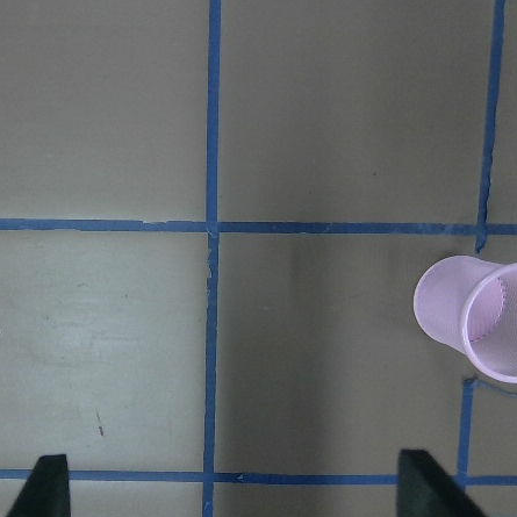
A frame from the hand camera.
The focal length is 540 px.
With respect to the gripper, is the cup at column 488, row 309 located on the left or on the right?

right

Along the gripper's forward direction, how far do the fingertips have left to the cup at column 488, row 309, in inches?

12.9

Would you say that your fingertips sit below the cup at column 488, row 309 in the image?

yes

